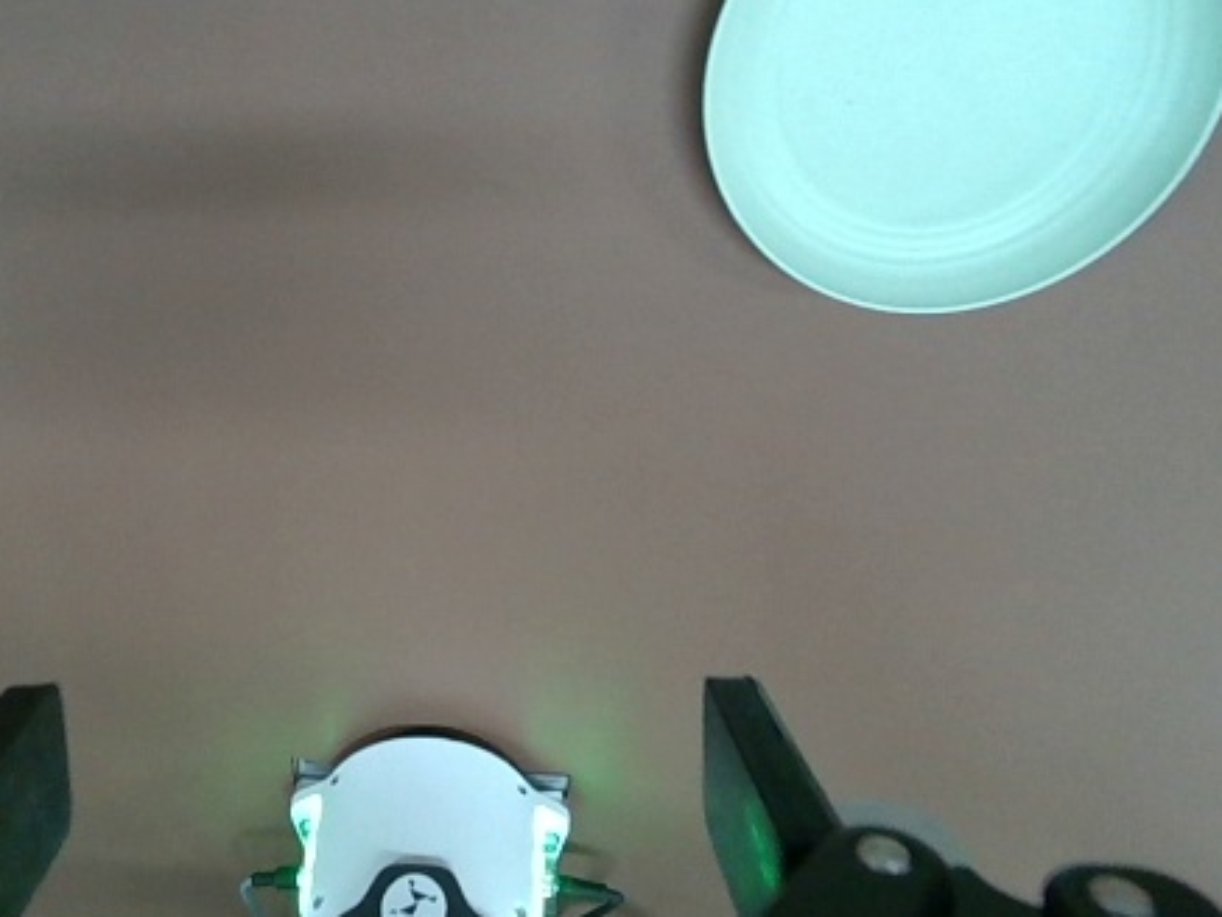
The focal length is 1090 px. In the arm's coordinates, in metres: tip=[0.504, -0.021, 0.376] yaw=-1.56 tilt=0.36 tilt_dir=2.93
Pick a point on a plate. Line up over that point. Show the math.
Plate: pixel (974, 57)
Going straight down, the gripper lands at: (490, 70)
Gap right in the picture ≈ 0.216 m
Gap up in the picture ≈ 0.010 m
Picture right, in the arm's axes = (cos(yaw), sin(yaw)) = (cos(-1.56), sin(-1.56)) = (0.011, -1.000)
Picture up, in the arm's axes = (-sin(yaw), cos(yaw)) = (1.000, 0.011)
Move = gap right × picture right + gap up × picture up = 0.216 × (0.011, -1.000) + 0.010 × (1.000, 0.011) = (0.012, -0.216) m
Goal = tip + move = (0.504, -0.021) + (0.012, -0.216) = (0.516, -0.237) m
Length of the move = √(0.012² + (-0.216)²) = 0.216 m
Lined up before the move (within 0.02 m)? 0.216 ≥ 0.02, so no
